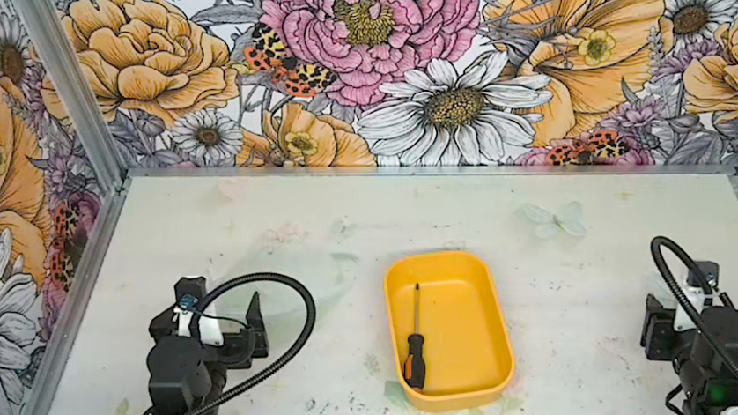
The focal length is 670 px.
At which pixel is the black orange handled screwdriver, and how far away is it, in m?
(415, 374), 0.945 m
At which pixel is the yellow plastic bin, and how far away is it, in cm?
(453, 300), 105.6 cm
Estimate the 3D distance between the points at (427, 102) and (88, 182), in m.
0.62
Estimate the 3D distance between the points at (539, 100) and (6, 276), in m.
0.87
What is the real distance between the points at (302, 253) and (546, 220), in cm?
42.6
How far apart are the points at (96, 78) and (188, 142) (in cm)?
18.6
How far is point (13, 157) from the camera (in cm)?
96.4
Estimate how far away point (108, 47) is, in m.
1.07
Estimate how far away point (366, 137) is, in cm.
122.8
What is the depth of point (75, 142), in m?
1.15
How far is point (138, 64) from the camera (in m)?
1.10
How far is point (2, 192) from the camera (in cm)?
93.9
